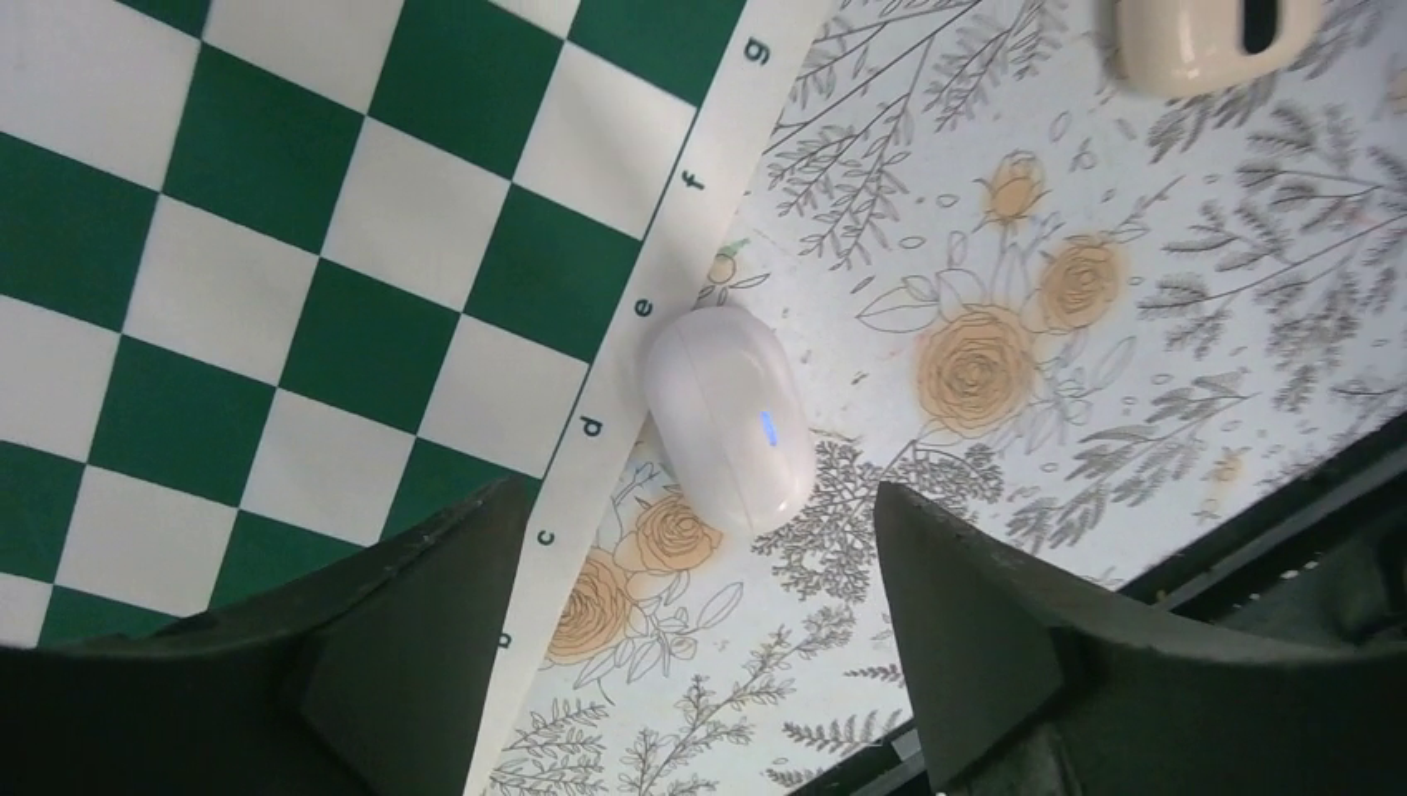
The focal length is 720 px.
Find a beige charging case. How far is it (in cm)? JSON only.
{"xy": [1193, 48], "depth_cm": 18.5}
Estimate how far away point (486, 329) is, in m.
0.19
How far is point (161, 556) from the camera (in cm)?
19.4
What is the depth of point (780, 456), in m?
0.20
